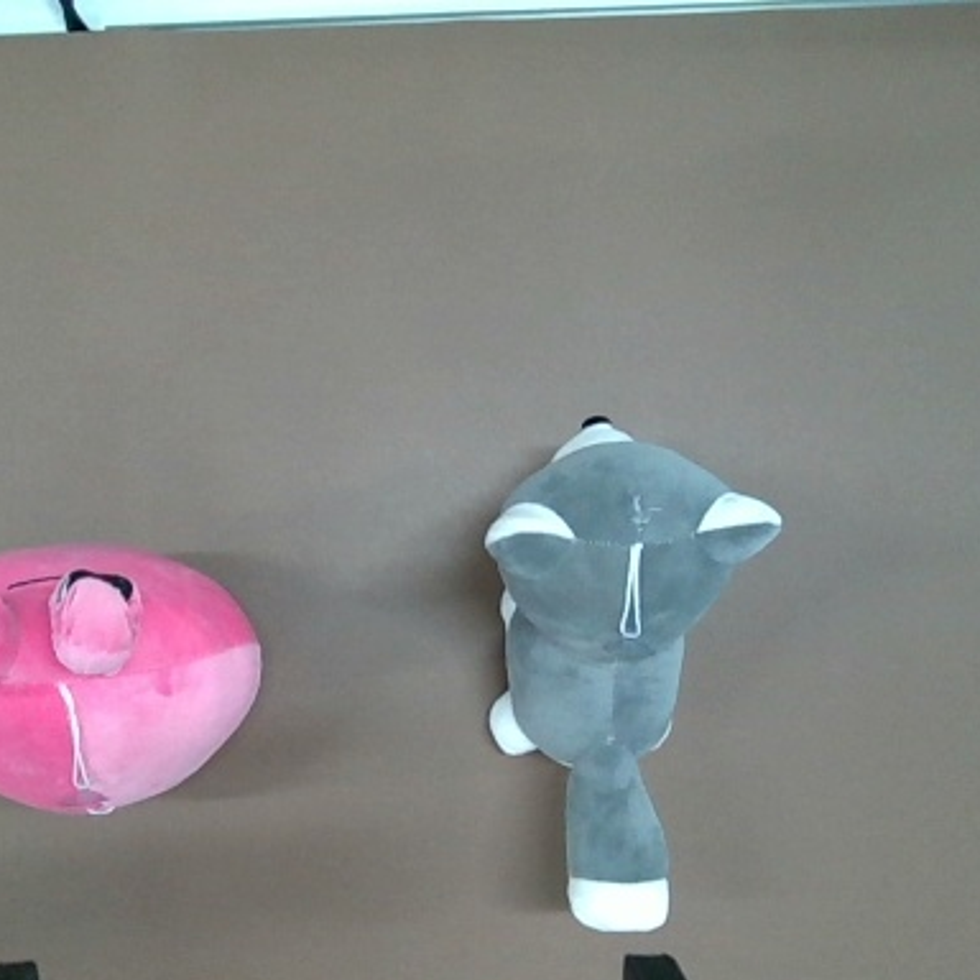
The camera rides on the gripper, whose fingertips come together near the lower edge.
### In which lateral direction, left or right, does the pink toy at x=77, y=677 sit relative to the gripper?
Left

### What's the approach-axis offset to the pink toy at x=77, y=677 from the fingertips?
Approx. 30.7 centimetres

